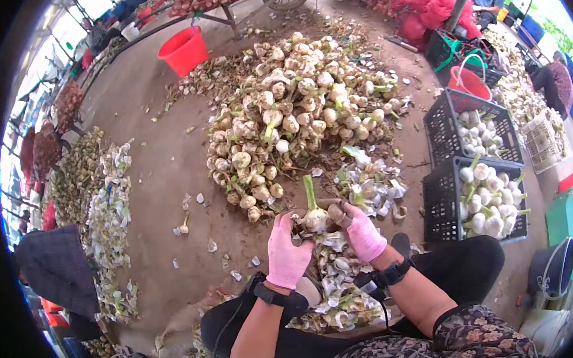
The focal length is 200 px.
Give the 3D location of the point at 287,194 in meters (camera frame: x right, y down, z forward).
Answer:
(0.005, 0.057, 0.757)

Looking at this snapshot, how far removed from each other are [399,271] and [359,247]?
87 mm

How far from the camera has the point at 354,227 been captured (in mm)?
306

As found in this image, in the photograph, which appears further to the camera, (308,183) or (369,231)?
(308,183)

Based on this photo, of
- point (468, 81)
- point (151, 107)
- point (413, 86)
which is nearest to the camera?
point (468, 81)

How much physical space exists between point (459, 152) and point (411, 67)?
2.341ft

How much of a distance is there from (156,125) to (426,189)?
55.80 inches

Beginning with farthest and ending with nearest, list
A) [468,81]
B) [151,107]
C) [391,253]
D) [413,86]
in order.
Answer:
[151,107]
[413,86]
[468,81]
[391,253]

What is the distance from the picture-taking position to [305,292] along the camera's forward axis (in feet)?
1.77

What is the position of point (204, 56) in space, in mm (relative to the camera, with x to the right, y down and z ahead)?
(-540, -769, 1036)

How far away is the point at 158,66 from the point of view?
126.6 cm

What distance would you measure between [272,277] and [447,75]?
120.8 cm

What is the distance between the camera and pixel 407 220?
0.66m

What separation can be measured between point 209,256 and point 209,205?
0.21m

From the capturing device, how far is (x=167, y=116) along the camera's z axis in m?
1.01

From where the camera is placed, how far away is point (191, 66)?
3.231 feet

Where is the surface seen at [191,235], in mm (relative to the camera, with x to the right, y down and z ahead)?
(-408, 236, 769)

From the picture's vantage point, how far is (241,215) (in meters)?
0.76

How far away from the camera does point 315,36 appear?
3.315 ft

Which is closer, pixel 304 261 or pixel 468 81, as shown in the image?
pixel 304 261

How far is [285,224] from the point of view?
0.33m

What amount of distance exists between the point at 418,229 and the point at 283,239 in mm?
605

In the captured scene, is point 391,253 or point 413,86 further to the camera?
point 413,86
